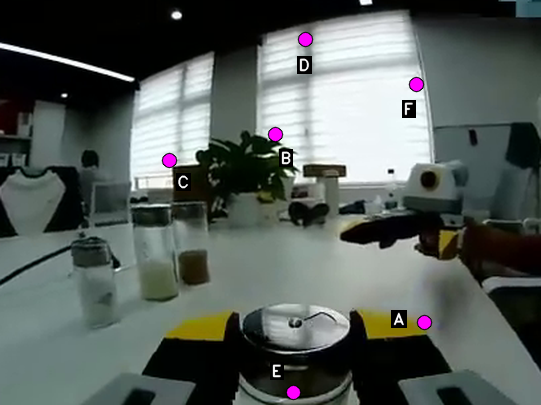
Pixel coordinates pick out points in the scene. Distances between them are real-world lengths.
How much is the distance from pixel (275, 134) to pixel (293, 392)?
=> 2.81 m
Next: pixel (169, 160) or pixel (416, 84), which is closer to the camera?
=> pixel (416, 84)
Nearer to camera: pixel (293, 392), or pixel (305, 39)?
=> pixel (293, 392)
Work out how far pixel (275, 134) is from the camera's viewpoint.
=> 2.79 m
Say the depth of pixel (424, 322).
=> 0.24 m
